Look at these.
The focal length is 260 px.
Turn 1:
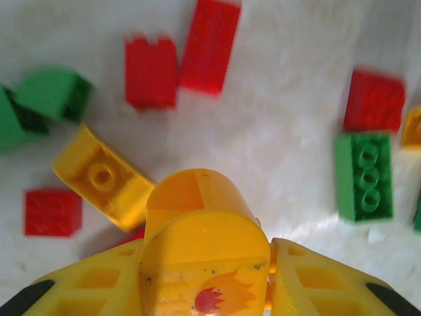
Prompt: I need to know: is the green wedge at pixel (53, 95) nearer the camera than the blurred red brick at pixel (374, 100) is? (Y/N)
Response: Y

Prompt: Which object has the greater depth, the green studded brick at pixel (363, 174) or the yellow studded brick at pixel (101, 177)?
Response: green studded brick

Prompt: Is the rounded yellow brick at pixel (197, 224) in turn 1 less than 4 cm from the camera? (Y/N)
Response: N

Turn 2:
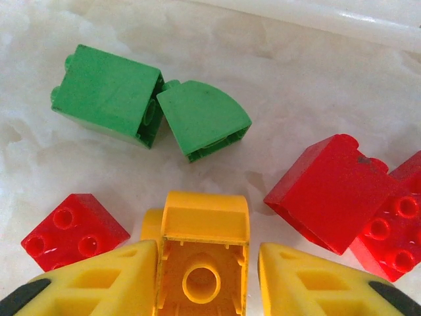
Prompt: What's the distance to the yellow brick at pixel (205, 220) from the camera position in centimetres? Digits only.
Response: 8.5

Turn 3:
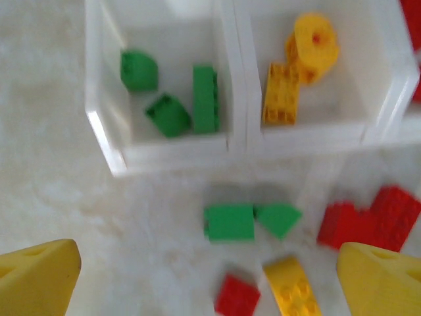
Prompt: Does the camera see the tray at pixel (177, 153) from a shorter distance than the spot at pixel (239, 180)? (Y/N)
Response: Y

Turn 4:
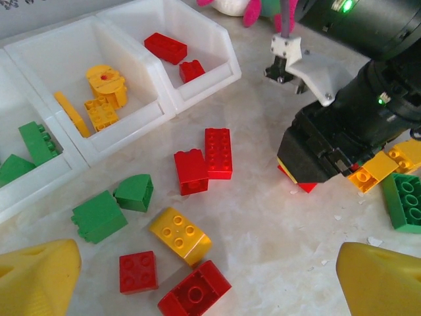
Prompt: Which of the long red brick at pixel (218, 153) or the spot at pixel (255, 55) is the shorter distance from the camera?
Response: long red brick at pixel (218, 153)

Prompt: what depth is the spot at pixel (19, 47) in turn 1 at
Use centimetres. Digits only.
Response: 18.3

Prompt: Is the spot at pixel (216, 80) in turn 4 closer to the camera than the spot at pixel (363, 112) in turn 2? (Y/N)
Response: N

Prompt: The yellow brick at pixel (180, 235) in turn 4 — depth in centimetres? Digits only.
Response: 25.4

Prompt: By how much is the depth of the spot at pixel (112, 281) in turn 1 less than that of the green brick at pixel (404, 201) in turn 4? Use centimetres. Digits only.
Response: 20.9

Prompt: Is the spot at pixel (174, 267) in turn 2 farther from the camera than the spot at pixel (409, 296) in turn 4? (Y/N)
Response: Y

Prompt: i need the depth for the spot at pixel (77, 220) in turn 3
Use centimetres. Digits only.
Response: 25.2

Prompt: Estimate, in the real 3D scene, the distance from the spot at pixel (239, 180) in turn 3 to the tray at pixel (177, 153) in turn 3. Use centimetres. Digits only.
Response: 7.3

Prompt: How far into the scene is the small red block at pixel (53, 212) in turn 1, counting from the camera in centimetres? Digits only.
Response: 17.1

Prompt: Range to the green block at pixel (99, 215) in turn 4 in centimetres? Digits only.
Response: 24.9

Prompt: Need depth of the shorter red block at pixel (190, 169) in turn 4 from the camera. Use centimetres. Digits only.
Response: 28.2

